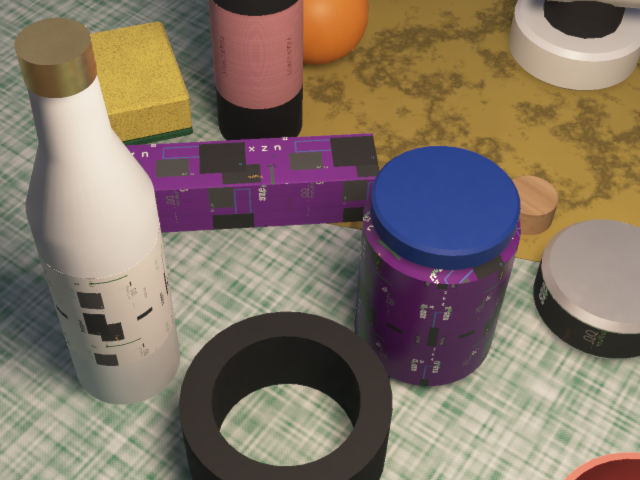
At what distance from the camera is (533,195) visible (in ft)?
2.054

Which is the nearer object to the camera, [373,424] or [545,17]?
[373,424]

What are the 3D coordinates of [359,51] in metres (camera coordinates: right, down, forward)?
(0.030, -0.145, 0.749)

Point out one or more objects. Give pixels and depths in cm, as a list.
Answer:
- box (260, 181): 60.2 cm
- sponge (142, 84): 66.7 cm

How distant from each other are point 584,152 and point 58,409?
391mm

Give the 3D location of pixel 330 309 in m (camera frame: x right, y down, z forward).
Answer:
(0.006, 0.042, 0.591)

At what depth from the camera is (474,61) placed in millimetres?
744

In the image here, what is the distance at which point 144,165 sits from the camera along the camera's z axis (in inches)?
23.97

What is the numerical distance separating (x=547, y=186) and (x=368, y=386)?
210 mm

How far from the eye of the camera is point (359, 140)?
0.627 m

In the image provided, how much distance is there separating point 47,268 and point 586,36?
434mm

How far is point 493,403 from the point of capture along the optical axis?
0.551 m

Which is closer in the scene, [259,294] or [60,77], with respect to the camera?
[60,77]

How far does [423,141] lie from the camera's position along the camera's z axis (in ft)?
2.252

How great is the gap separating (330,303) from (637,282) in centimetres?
18.1

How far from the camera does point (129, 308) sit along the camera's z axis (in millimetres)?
483

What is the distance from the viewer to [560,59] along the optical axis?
0.703 metres

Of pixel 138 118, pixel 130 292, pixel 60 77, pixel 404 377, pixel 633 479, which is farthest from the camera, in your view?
pixel 138 118
